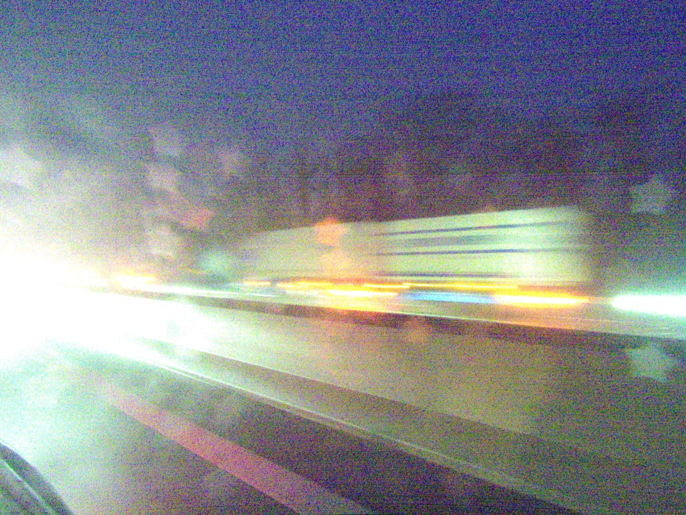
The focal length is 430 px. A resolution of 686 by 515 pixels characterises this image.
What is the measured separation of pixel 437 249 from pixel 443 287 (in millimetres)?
1571

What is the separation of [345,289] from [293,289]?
4263 mm

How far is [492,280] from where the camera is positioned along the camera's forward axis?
16030 mm

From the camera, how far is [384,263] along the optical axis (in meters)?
19.6

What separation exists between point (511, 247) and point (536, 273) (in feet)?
4.23

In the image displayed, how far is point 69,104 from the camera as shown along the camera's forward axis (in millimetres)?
1153

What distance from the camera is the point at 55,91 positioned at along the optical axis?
1167 mm

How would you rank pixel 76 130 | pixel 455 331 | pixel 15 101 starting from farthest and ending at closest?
pixel 455 331 > pixel 76 130 > pixel 15 101

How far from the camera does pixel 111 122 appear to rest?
140 centimetres

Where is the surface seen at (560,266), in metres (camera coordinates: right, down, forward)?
(7.48, 0.31, 14.36)

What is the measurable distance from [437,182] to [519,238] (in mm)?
48883

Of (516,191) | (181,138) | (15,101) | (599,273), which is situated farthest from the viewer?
(516,191)

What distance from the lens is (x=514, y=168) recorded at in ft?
49.6

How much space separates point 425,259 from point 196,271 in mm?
67003

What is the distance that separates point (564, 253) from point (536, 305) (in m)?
2.00

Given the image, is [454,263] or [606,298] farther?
[454,263]

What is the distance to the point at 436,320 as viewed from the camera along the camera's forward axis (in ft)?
56.7

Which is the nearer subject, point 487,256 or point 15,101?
point 15,101

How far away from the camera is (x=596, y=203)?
13604mm

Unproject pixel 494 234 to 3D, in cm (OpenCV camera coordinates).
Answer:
(578, -85, 1599)

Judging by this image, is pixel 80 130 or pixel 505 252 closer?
pixel 80 130

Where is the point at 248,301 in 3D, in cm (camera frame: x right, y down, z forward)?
(-184, 83, 844)

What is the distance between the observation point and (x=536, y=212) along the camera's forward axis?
14939mm
